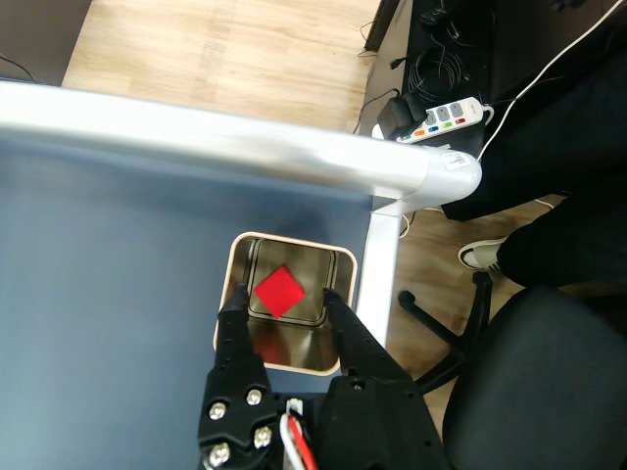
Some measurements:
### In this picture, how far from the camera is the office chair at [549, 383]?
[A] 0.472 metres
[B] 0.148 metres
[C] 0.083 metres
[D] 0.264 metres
[A]

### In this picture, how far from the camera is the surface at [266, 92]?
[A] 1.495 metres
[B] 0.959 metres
[B]

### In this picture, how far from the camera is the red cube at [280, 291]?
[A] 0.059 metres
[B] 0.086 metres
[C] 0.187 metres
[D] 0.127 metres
[C]

